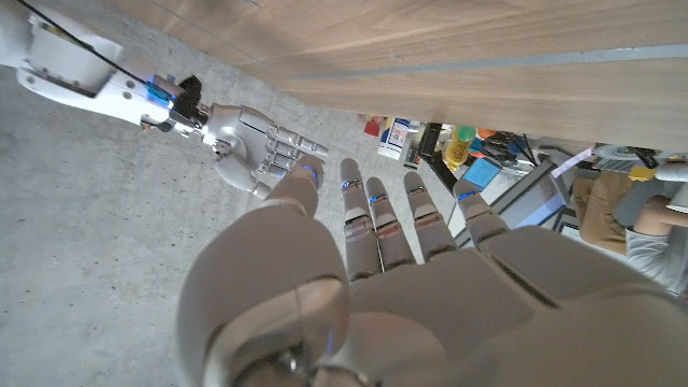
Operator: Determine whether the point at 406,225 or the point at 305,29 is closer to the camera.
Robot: point at 305,29
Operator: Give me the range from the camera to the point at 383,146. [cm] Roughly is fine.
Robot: 105
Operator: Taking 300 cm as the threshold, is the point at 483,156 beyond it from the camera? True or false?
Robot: False.
